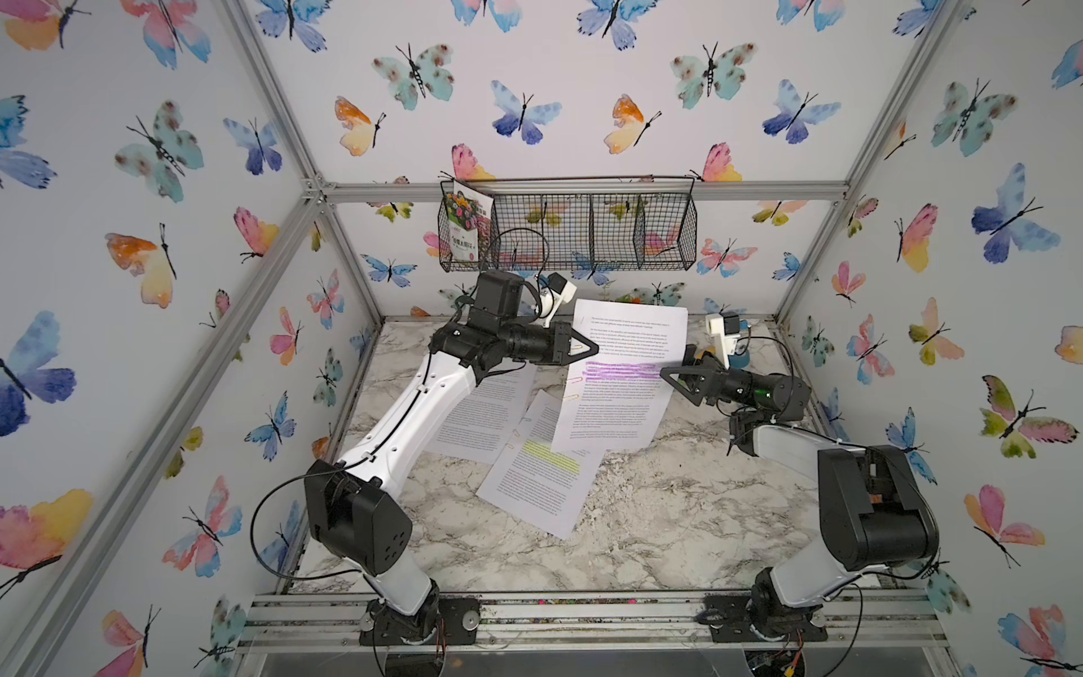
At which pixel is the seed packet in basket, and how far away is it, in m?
(466, 210), 0.896 m
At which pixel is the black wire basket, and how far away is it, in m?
(610, 222), 0.986 m
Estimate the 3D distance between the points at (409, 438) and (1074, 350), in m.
0.84
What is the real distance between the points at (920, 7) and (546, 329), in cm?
84.1
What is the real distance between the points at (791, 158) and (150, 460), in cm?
120.6
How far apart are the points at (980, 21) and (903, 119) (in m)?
0.15
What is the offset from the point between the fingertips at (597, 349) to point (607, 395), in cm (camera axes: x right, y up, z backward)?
2.2, -8.1, -3.1
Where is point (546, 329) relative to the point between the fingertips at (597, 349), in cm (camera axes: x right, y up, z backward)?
-8.4, 3.0, 5.3
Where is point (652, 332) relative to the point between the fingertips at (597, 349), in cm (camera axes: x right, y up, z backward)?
9.8, 3.0, -2.0
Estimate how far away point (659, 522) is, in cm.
86.6
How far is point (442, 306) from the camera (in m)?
1.24
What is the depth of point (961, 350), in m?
0.70
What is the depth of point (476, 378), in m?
0.56
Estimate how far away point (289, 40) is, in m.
0.75
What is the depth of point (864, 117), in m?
0.85
